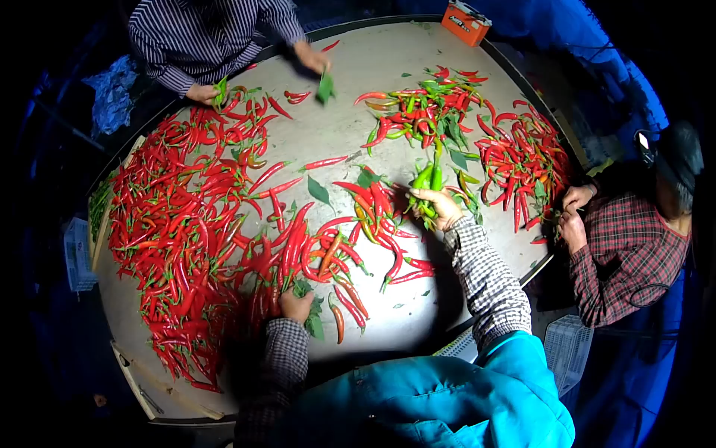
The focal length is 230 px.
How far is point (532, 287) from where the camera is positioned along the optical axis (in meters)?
0.673

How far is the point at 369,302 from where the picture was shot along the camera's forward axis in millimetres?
548

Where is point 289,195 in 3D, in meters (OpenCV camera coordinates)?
(-0.191, -0.086, 0.596)

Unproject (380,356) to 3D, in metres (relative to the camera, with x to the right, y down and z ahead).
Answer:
(0.054, 0.344, 0.539)

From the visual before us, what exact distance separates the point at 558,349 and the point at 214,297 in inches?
86.46

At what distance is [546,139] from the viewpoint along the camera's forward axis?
0.651m

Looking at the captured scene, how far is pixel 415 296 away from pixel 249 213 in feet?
1.634

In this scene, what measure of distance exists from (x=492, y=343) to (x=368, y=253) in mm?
368

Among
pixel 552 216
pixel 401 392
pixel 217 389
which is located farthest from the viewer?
pixel 552 216

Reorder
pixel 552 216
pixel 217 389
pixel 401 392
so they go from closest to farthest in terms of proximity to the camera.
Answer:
pixel 401 392 < pixel 217 389 < pixel 552 216

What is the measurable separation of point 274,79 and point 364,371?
35.88 inches

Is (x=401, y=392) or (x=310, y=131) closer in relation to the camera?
(x=401, y=392)

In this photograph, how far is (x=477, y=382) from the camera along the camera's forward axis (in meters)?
0.192

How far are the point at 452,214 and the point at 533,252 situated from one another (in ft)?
1.339

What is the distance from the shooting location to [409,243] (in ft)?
1.875

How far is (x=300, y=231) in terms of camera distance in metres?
0.558

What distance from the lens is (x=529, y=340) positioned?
0.218 meters

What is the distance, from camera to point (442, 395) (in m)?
0.207

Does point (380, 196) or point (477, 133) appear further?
point (477, 133)

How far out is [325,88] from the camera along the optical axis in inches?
22.91

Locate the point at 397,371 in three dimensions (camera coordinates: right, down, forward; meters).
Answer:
(0.054, 0.210, 0.284)

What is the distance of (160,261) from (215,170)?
332 mm
